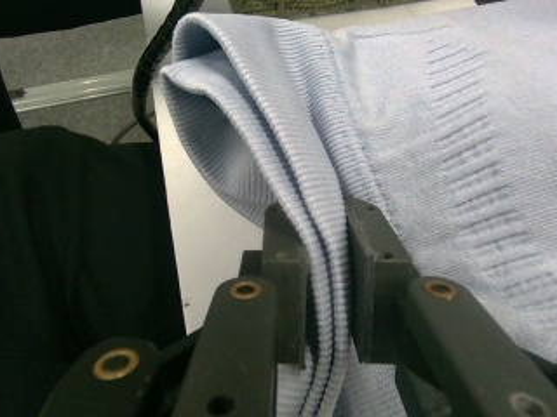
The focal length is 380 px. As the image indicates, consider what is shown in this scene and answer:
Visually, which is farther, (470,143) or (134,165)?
(134,165)

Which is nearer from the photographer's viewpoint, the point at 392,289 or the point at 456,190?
the point at 392,289

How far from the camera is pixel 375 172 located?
0.13m

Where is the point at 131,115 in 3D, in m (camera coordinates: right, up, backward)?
(-0.433, 0.275, -1.119)

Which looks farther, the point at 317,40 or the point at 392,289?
the point at 317,40

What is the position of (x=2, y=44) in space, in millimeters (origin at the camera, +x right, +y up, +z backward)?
(-930, 555, -1280)

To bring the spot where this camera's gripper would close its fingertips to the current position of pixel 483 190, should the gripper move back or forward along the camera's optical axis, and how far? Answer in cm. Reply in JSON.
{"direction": "forward", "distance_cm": 1.9}

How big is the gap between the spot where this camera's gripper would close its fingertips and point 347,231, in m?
0.02

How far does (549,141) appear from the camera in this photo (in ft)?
0.46

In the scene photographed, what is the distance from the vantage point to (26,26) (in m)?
1.06

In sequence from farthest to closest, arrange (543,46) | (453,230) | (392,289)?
(543,46) > (453,230) > (392,289)

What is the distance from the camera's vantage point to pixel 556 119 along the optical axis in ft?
0.48

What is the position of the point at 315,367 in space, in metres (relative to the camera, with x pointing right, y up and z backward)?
(0.009, -0.036, -0.086)

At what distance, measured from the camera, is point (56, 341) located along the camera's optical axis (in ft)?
0.76

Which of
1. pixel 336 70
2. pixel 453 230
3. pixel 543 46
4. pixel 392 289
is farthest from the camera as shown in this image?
pixel 543 46

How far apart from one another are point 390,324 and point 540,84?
0.14m

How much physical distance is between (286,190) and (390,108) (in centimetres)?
8.0

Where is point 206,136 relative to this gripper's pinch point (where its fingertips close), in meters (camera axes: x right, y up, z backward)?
(-0.037, 0.033, -0.028)

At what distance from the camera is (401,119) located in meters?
0.15

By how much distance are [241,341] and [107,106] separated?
4.051ft

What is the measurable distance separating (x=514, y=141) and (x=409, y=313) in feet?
0.34

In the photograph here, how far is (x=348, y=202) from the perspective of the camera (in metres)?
0.10

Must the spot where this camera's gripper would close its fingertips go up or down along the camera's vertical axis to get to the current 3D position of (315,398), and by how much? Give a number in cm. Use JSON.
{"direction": "down", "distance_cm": 3.7}

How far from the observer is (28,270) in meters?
0.24

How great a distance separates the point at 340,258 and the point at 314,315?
0.01 m

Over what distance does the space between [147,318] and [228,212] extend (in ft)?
0.39

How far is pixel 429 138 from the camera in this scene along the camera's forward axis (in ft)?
0.47
